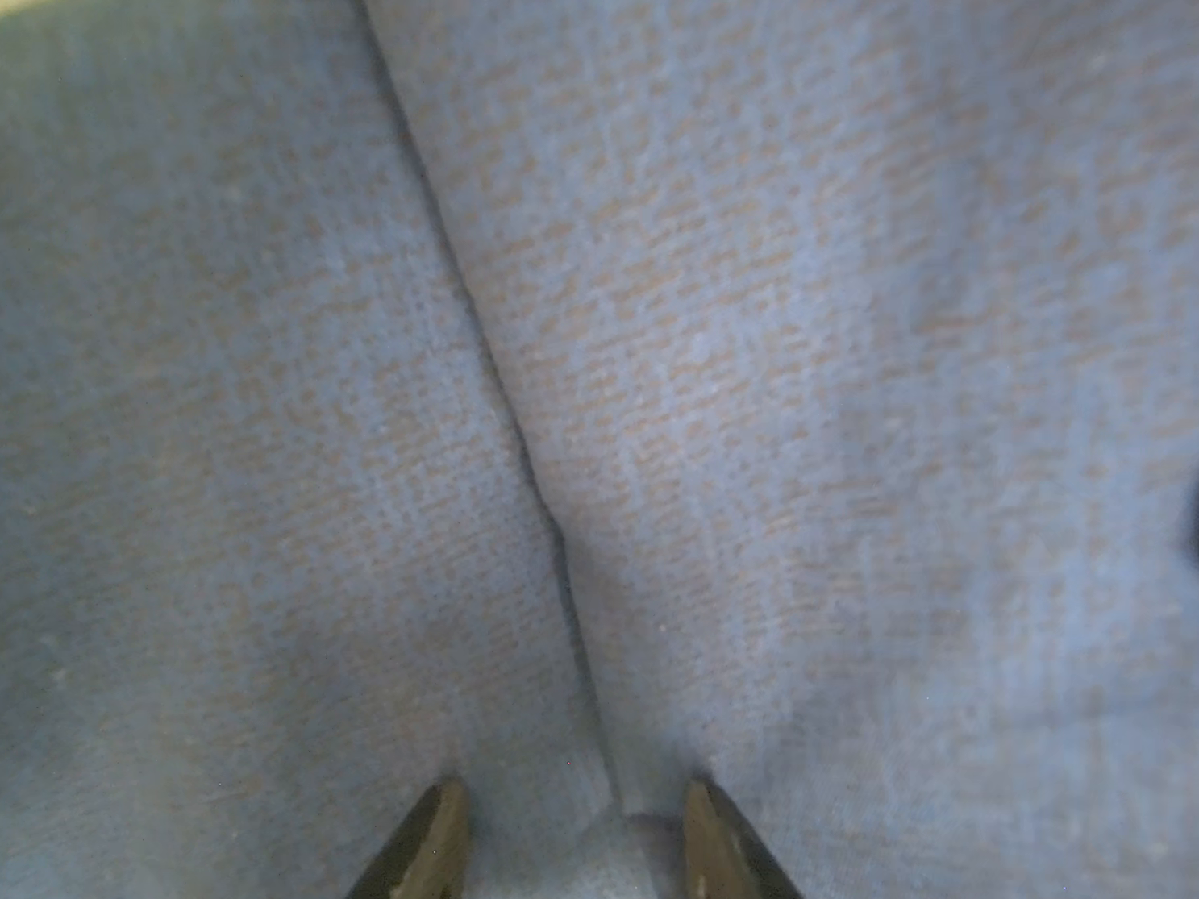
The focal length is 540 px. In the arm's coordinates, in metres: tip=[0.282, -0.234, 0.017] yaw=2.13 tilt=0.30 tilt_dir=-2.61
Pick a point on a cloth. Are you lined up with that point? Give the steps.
Cloth: pixel (898, 267)
Where the gripper would land: (588, 782)
Offset right in the image ~ 0.039 m
Offset up in the image ~ 0.079 m
Image right, in the arm's axes = (cos(yaw), sin(yaw)) = (cos(2.13), sin(2.13)) = (-0.531, 0.848)
Image up, in the arm's axes = (-sin(yaw), cos(yaw)) = (-0.848, -0.531)
Move = offset right * image right + offset up * image up = 0.039 * (-0.531, 0.848) + 0.079 * (-0.848, -0.531) = (-0.088, -0.009) m
Target = tip + move = (0.282, -0.234) + (-0.088, -0.009) = (0.194, -0.243) m
Length of the move = sqrt((-0.088)**2 + (-0.009)**2) = 0.088 m
Lined up (within 0.02 m)? 0.088 >= 0.02, so no
